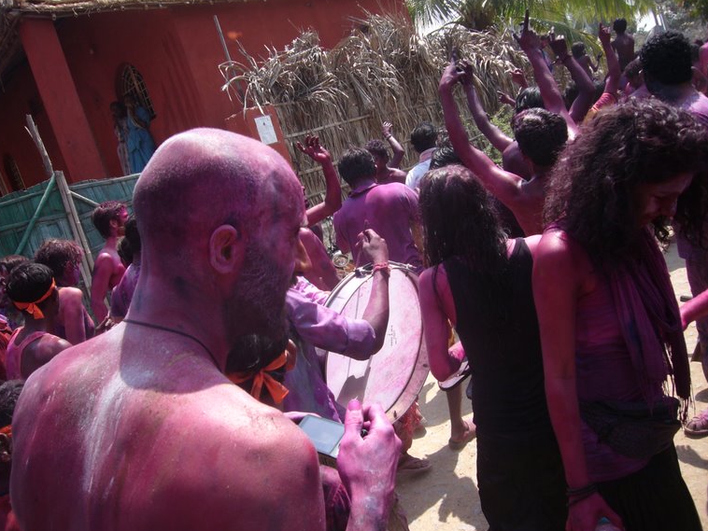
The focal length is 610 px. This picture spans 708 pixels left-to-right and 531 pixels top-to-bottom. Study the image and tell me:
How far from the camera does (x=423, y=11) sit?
46.5 ft

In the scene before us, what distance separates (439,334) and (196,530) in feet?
5.42

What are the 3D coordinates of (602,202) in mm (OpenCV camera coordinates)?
(769, -196, 1879)

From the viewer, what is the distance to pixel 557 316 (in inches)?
76.7

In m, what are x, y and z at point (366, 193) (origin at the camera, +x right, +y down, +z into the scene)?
(0.10, -0.57, 4.82)

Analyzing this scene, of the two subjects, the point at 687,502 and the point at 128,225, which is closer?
the point at 687,502

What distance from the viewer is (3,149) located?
47.1 ft

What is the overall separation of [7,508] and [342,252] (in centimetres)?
341

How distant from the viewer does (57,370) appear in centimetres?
129

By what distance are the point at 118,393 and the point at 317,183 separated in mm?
8674

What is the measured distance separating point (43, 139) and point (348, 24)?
6.65 meters

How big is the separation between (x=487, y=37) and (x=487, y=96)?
132 centimetres

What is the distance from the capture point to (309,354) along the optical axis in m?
2.65

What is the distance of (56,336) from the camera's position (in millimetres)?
3754

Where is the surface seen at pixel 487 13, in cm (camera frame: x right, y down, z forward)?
(322, -611, 1476)

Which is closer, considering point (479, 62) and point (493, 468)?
point (493, 468)

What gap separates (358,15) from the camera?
12.6 metres

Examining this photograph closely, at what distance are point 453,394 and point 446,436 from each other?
499mm

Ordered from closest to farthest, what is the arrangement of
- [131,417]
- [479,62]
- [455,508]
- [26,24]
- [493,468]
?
[131,417], [493,468], [455,508], [26,24], [479,62]

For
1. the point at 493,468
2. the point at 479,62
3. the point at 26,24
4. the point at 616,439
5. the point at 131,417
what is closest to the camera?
the point at 131,417

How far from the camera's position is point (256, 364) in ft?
6.01

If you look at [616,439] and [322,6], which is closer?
[616,439]

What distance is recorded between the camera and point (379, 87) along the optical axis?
10160 mm
